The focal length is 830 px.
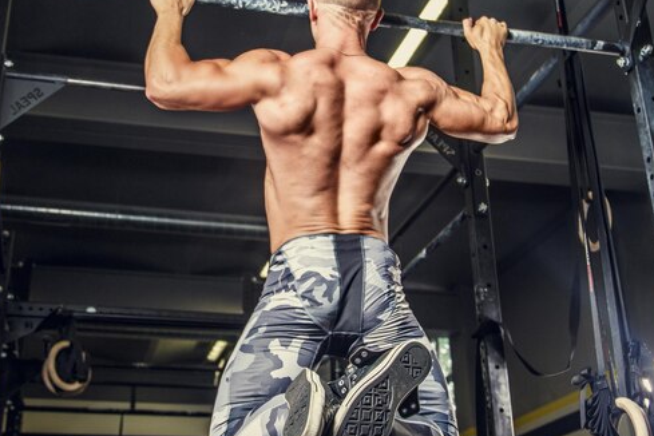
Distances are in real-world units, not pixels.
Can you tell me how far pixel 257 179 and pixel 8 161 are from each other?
7.24ft

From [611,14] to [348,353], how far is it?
4.28 m

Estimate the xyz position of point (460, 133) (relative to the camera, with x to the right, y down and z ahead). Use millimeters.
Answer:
(410, -260, 2559)

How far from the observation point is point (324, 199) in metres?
2.29

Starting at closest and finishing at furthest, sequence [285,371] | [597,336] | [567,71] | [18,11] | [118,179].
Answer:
[285,371]
[597,336]
[567,71]
[18,11]
[118,179]

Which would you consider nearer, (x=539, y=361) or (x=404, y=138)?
(x=404, y=138)

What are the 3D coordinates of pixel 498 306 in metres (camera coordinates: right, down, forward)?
(0.71, 0.37, 3.45)

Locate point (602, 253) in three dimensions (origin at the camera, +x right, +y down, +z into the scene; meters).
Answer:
(0.96, 0.12, 2.90)

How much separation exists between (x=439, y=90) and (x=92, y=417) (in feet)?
37.1

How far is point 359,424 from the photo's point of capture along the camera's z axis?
191 centimetres

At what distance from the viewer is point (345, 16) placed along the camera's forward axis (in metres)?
2.47

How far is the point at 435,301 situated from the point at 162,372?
5089 millimetres

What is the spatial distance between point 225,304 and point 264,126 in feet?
26.0

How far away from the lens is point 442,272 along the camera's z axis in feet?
32.5

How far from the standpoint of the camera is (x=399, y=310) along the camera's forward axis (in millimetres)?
2245

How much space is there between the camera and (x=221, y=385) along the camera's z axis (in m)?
2.20

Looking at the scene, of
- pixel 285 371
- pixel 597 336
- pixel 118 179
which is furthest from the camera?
pixel 118 179

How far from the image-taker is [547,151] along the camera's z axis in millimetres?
6804

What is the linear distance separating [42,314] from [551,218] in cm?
530

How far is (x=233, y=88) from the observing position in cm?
226

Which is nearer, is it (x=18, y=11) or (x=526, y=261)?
(x=18, y=11)

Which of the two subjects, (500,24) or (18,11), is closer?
(500,24)

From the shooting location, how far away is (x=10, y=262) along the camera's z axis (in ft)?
18.3
